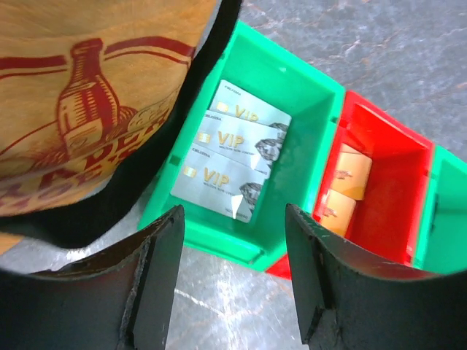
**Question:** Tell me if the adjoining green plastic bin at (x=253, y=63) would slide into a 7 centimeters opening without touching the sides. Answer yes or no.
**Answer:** no

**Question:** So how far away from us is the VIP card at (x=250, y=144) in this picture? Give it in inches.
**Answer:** approximately 12 inches

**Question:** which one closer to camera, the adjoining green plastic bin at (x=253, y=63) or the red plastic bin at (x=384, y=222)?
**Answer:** the adjoining green plastic bin

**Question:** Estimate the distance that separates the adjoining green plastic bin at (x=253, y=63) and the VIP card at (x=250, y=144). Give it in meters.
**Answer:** approximately 0.08 meters

